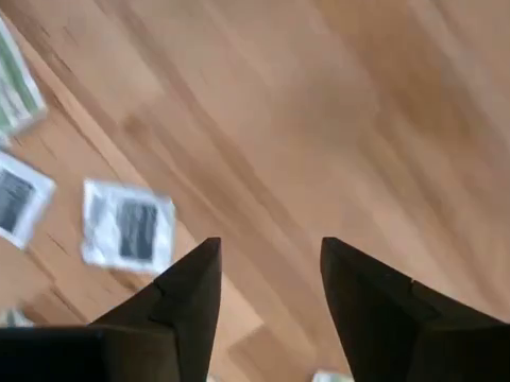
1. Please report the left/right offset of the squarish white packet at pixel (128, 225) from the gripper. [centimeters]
Left by 7.9 cm
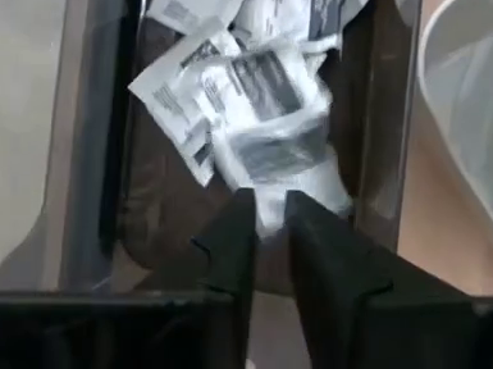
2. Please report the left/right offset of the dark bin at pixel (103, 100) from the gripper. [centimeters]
Left by 7.7 cm
